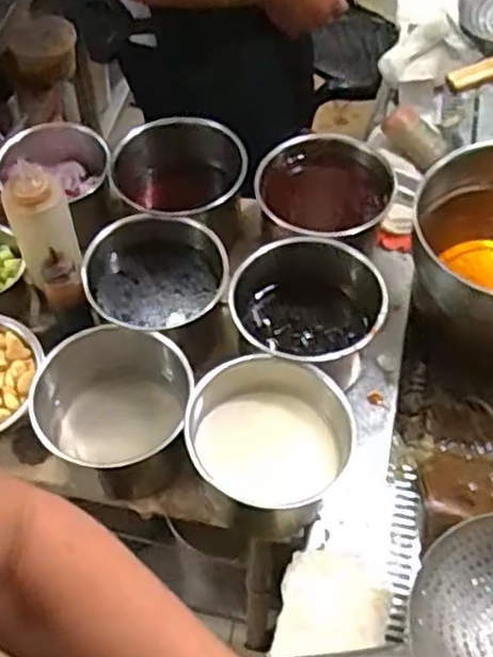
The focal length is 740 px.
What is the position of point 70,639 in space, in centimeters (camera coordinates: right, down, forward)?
(-10.1, 17.9, 41.1)

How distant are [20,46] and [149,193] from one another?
685 mm

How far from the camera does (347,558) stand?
0.785 m

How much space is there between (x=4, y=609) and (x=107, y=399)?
0.469 m

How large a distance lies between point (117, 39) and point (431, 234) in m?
0.518

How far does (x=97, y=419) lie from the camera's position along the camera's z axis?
0.867m

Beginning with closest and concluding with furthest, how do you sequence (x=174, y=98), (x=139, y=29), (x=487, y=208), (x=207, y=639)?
(x=207, y=639)
(x=487, y=208)
(x=139, y=29)
(x=174, y=98)

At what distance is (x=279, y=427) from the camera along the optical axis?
0.842 m

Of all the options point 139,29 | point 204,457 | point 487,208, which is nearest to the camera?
point 204,457

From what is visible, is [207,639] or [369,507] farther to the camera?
[369,507]

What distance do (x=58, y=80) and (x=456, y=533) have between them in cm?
128.5

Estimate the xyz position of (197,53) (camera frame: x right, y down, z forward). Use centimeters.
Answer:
(-7.4, -40.1, 110.4)

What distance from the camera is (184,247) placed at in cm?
90.6

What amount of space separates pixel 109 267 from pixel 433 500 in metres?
0.468

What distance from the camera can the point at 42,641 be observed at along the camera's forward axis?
1.358ft

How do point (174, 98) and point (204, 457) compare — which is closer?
point (204, 457)

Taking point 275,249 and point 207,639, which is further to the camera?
point 275,249

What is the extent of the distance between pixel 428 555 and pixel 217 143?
0.584 metres

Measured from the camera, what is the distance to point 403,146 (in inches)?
42.16

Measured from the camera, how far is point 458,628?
2.544 ft

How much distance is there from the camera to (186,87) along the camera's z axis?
1173mm

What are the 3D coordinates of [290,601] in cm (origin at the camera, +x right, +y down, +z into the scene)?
(4.4, 27.8, 74.7)

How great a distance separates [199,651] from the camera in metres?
0.424
